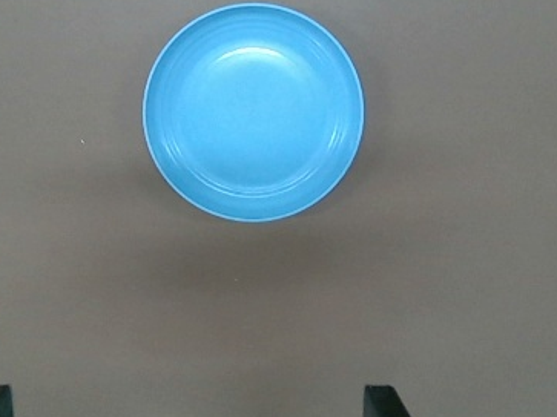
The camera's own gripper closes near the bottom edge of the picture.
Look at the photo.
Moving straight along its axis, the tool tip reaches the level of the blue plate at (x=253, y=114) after 39.5 cm.
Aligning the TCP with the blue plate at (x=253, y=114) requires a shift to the right.
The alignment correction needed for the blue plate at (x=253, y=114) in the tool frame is 3.4 cm right and 8.3 cm up.
